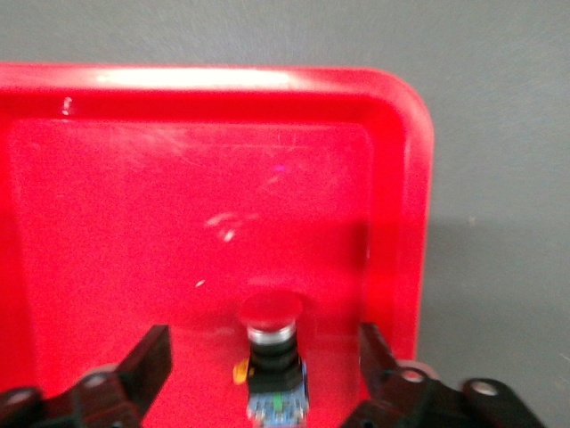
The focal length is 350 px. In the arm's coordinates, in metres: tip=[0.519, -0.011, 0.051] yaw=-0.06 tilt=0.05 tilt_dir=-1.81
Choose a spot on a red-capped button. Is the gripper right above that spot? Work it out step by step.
Red-capped button: pixel (272, 357)
Spot straight below the gripper: (271, 312)
Gap right in the image ≈ 0.000 m
Gap up in the image ≈ -0.022 m
Image right, in the arm's axes = (cos(yaw), sin(yaw)) = (cos(-0.06), sin(-0.06)) = (0.998, -0.060)
Image up, in the arm's axes = (-sin(yaw), cos(yaw)) = (0.060, 0.998)
Move = gap right · image right + gap up · image up = 0.000 · (0.998, -0.060) + (-0.022) · (0.060, 0.998) = (-0.001, -0.022) m
New position = tip + move = (0.519, -0.011) + (-0.001, -0.022) = (0.518, -0.033) m
Distance to move = √((-0.001)² + (-0.022)²) = 0.022 m
Lined up (within 0.02 m)? 0.022 ≥ 0.02, so no
